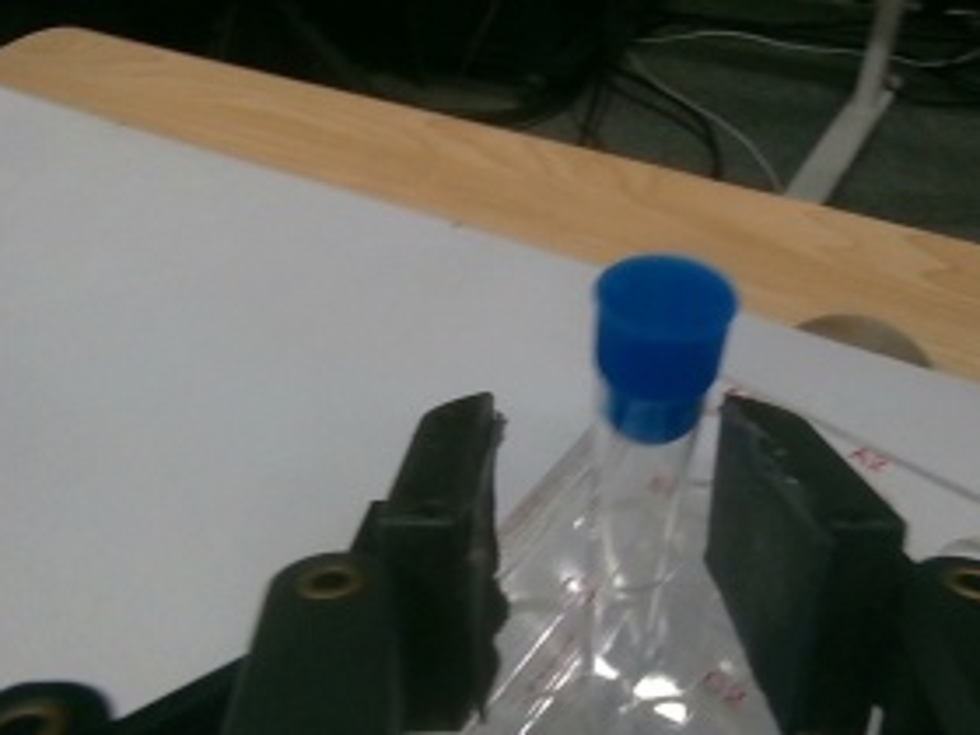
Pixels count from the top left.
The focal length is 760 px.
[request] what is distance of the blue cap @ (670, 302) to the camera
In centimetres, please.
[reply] 8.6
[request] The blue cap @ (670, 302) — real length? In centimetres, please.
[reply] 2.1
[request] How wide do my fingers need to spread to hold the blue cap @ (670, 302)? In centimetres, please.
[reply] 1.4
